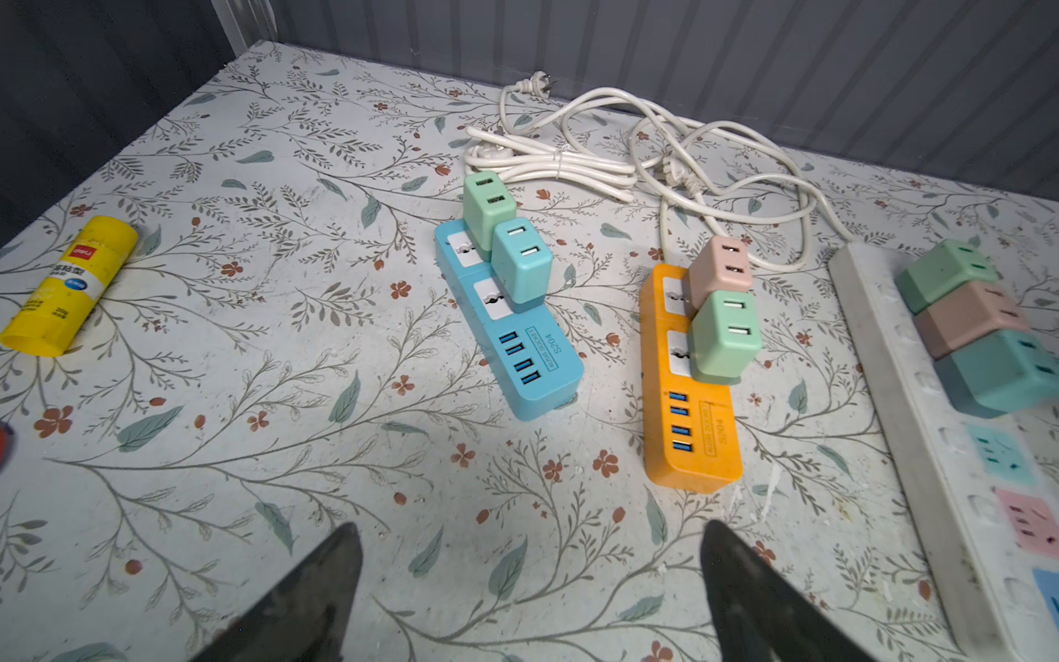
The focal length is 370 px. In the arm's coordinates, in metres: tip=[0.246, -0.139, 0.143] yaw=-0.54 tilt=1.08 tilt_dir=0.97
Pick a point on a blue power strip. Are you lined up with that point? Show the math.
Blue power strip: at (516, 354)
Going straight down, the gripper lands at: (496, 581)
Error right in the image ≈ 0.006 m
Error up in the image ≈ 0.117 m
Image right, in the arm's axes = (cos(yaw), sin(yaw)) = (cos(-0.54), sin(-0.54)) = (0.858, -0.514)
Image up, in the arm's axes = (-sin(yaw), cos(yaw)) = (0.514, 0.858)
Move = error right · image right + error up · image up = 0.006 · (0.858, -0.514) + 0.117 · (0.514, 0.858) = (0.065, 0.097) m
New position = tip + move = (0.246, -0.139) + (0.065, 0.097) = (0.311, -0.042) m
Length of the move = √(0.065² + 0.097²) = 0.117 m
Lined up (within 0.02 m)? 0.117 ≥ 0.02, so no
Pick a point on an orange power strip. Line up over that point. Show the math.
Orange power strip: at (690, 436)
Going straight down, the gripper lands at: (496, 581)
Error right in the image ≈ 0.114 m
Error up in the image ≈ 0.070 m
Image right, in the arm's axes = (cos(yaw), sin(yaw)) = (cos(-0.54), sin(-0.54)) = (0.858, -0.514)
Image up, in the arm's axes = (-sin(yaw), cos(yaw)) = (0.514, 0.858)
Move = error right · image right + error up · image up = 0.114 · (0.858, -0.514) + 0.070 · (0.514, 0.858) = (0.134, 0.001) m
New position = tip + move = (0.246, -0.139) + (0.134, 0.001) = (0.380, -0.138) m
Length of the move = √(0.134² + 0.001²) = 0.134 m
Lined up before moving (within 0.02 m)? 0.134 ≥ 0.02, so no
